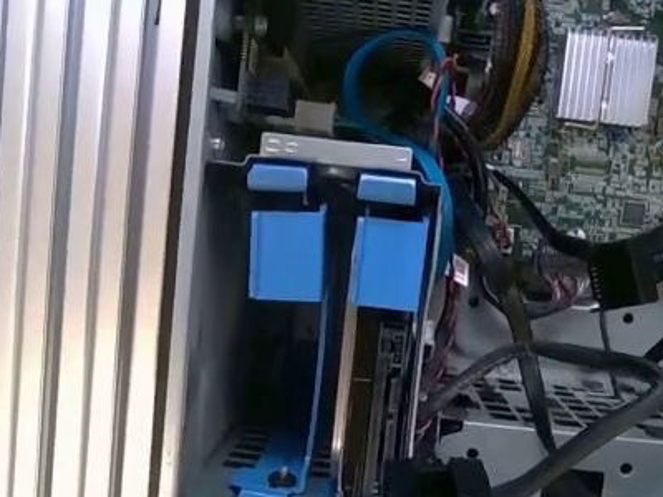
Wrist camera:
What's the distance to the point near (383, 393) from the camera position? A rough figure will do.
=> 0.20m
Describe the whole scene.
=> The inside of a metal computer case is seen up close, with two blue tabs on a drive bay in the middle. A green circuit board with a silver heatsink is at the upper right, and black cables run across the lower right. A ridged, silvery surface fills the left side.
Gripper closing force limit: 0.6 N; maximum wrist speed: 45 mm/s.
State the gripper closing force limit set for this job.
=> The gripper closing force limit is 0.6 N.
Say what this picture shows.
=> It shows the inside of an open computer case, with blue plastic drive-bay parts, cables and a green circuit board.
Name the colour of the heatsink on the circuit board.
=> The heatsink is silver.
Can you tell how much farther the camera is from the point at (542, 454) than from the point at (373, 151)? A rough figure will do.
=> 0.05m
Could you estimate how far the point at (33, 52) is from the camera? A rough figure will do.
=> 0.36m
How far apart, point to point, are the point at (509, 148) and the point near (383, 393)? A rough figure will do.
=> 0.17m
